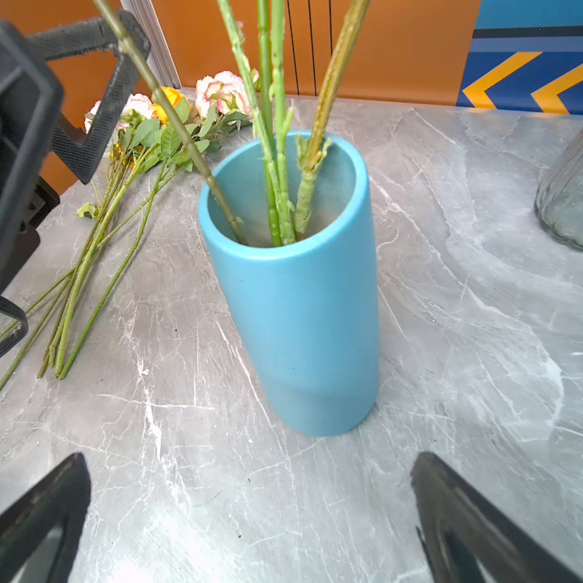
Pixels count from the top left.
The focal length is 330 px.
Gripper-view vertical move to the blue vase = up
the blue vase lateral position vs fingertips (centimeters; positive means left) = -2.2
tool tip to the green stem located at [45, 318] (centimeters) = 44.1
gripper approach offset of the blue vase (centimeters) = 5.0
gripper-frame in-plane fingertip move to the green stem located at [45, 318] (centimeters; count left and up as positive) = (27.0, -15.3)
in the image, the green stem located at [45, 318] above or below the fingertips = above
